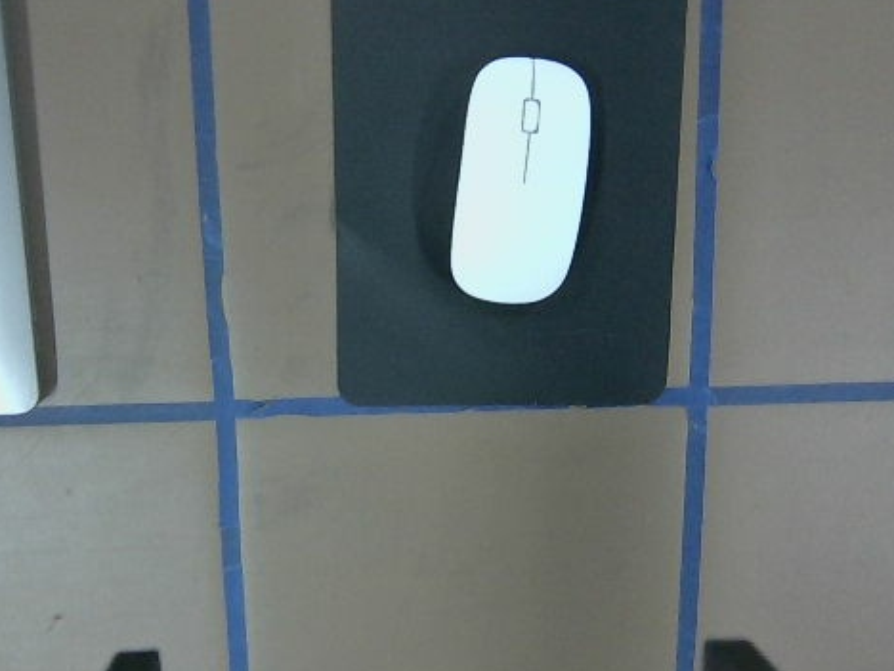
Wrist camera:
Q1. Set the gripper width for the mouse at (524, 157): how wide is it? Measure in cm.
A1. 5.8 cm.

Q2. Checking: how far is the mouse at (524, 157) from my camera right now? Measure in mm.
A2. 401 mm.

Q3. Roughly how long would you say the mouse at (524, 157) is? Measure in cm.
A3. 11.3 cm.

